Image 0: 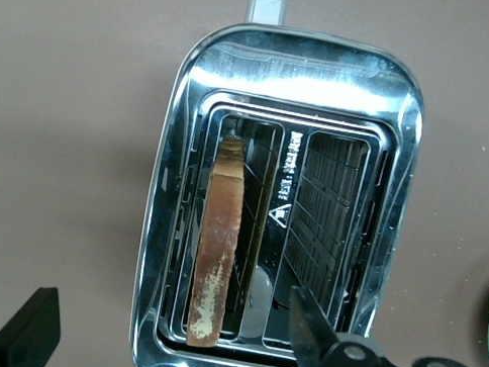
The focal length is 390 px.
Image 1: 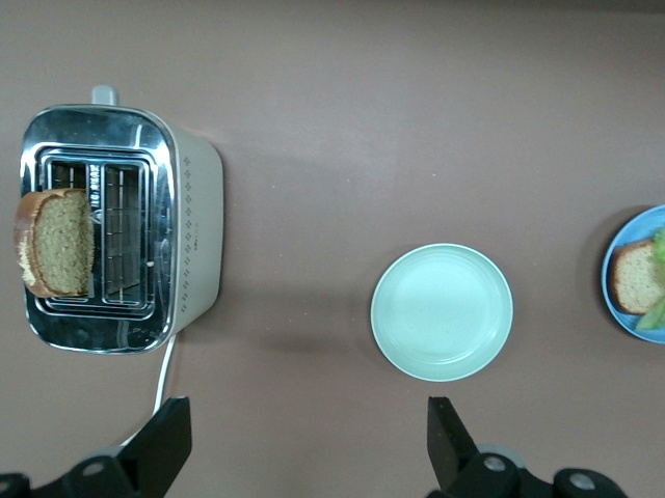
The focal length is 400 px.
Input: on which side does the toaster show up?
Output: left
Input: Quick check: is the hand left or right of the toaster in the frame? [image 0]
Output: left
